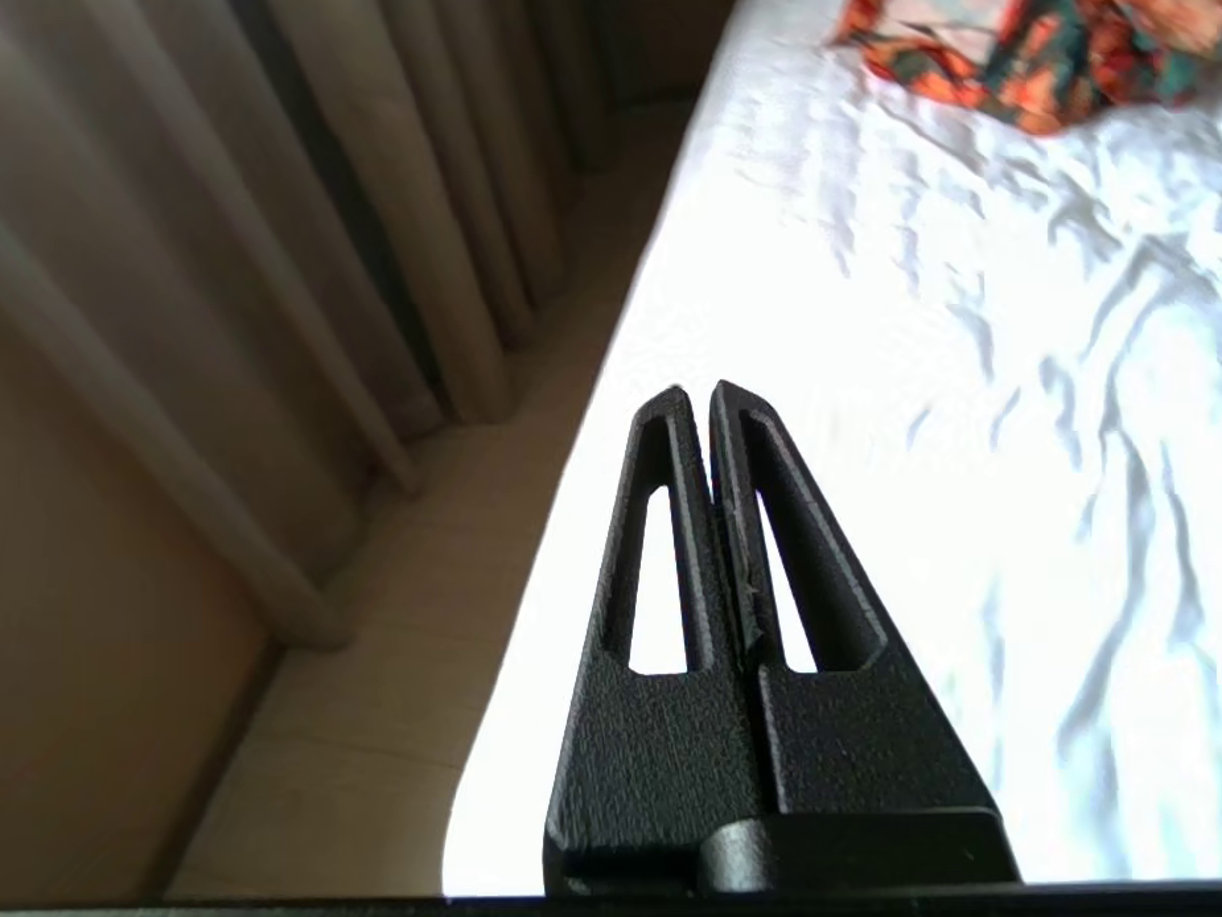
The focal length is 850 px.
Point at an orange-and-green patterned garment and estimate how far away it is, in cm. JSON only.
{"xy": [1032, 42], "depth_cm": 94.0}
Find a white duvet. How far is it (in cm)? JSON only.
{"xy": [1009, 307], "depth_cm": 78.4}
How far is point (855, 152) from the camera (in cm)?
98.3
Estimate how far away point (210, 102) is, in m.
0.88
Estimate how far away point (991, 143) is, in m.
0.95
